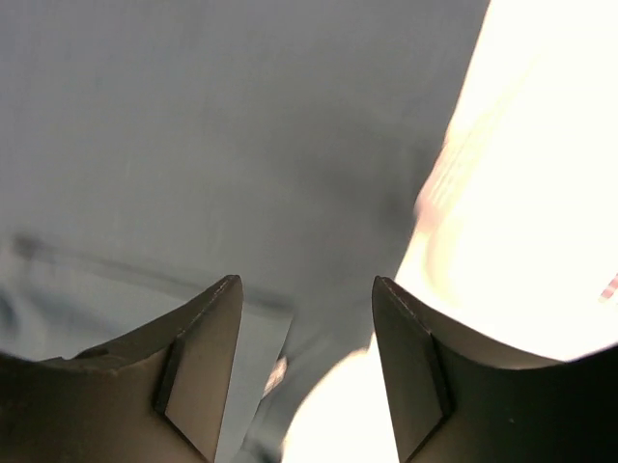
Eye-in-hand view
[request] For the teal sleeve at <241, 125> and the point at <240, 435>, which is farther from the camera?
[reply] point at <240, 435>
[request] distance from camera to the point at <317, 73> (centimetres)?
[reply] 24
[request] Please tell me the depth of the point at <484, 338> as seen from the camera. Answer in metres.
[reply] 0.08
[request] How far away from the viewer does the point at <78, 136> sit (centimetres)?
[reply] 23
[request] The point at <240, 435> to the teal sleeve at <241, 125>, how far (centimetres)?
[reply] 24
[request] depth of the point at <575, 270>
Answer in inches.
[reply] 13
